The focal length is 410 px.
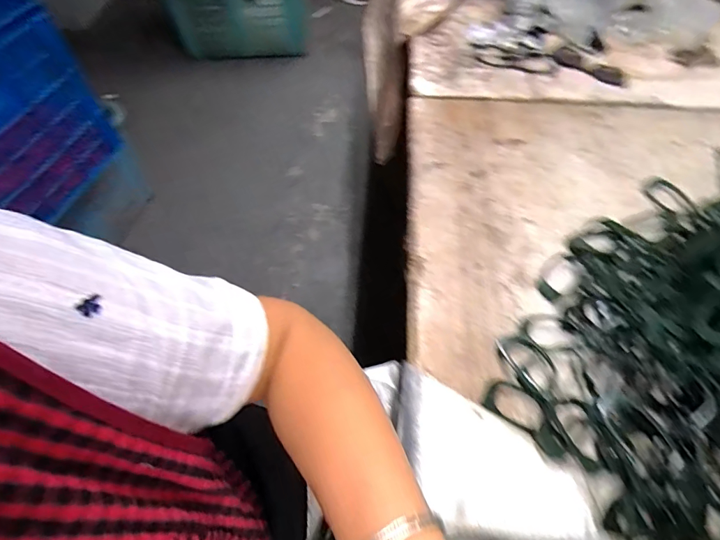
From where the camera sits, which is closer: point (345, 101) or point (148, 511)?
point (148, 511)

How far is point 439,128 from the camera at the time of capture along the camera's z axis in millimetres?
674

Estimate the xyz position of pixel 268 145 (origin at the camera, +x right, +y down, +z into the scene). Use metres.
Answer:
(-0.438, -0.594, 1.965)

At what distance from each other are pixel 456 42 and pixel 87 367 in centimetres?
84.2

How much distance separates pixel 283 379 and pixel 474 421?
21.5cm

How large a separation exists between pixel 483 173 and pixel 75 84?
1.07 m

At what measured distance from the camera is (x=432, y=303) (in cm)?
50.2

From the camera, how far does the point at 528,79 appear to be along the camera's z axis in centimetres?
73.5

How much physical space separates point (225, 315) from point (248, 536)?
0.597ft

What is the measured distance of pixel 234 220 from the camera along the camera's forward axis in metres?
1.74

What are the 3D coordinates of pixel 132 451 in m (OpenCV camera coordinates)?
(-0.113, 0.090, 0.204)

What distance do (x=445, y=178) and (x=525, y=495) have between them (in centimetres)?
41.1

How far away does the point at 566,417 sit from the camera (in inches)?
16.59

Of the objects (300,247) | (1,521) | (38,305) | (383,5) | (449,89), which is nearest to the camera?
(1,521)

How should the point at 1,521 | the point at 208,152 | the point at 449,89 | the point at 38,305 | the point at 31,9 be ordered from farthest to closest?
the point at 208,152
the point at 31,9
the point at 449,89
the point at 38,305
the point at 1,521

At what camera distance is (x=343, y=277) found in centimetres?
157.0

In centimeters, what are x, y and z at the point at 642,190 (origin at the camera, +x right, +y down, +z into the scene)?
(41.5, -11.8, 60.6)

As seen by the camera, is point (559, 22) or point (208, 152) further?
point (208, 152)

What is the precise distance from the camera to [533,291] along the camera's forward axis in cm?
50.4

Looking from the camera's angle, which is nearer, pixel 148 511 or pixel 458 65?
pixel 148 511

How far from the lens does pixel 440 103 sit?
2.325 feet

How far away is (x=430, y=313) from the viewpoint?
19.42 inches

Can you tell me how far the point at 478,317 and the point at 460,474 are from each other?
0.18m
